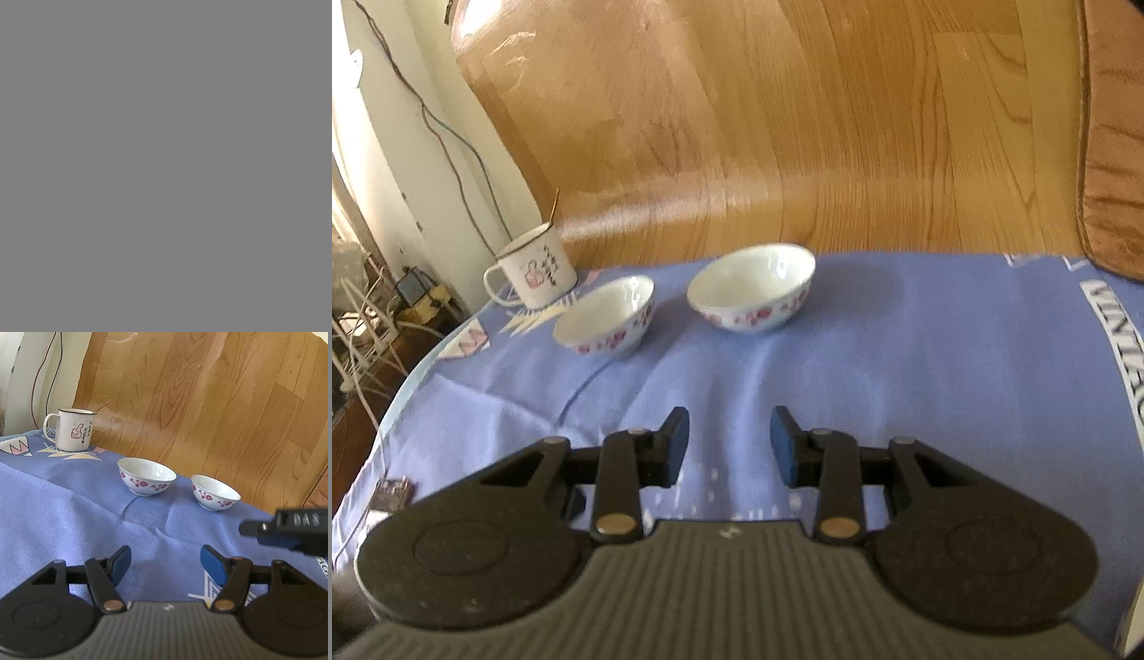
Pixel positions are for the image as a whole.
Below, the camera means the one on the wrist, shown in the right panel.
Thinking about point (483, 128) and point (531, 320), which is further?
point (483, 128)

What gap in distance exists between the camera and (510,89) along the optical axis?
1.286ft

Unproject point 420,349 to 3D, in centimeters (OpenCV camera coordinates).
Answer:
(-53.8, 4.3, 50.5)

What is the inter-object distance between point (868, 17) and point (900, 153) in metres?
0.135

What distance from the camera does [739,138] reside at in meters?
0.361

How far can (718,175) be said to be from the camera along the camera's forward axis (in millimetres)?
398

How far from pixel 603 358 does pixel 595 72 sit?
33.4 centimetres

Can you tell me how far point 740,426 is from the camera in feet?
0.664

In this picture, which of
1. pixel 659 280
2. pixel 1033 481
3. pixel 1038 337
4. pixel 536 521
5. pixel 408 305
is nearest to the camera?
pixel 536 521

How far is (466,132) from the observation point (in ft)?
1.586

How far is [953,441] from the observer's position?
6.02 inches

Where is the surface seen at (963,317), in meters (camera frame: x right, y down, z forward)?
(0.156, -0.005, 0.214)

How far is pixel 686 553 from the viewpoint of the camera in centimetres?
5.0

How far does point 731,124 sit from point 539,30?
28.7 cm

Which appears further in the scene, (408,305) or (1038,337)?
(408,305)

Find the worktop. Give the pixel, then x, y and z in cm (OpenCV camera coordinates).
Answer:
(916, 355), at (11.3, 1.9, 20.4)

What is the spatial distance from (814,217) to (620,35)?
11.63 inches

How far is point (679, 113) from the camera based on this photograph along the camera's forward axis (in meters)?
0.365
